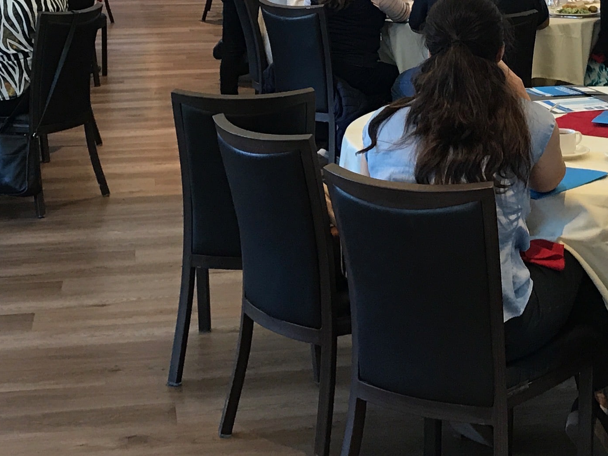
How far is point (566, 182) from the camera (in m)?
3.24
